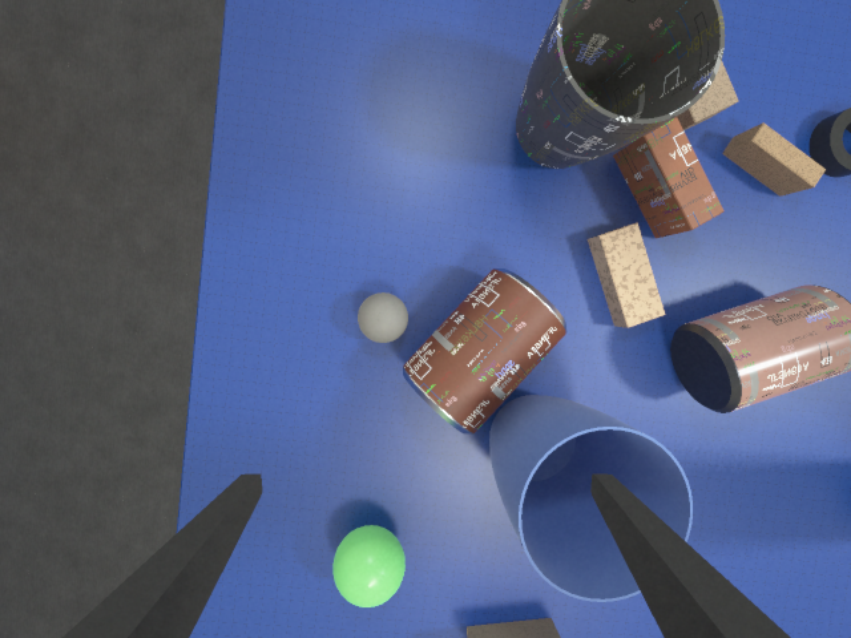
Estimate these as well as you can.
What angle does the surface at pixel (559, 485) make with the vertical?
11°.

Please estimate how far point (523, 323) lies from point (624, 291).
0.112 m.

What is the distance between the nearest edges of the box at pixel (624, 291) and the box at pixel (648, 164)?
0.020 m.

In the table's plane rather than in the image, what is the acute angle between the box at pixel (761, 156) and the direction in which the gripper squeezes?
33°.

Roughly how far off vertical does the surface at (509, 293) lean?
56°.

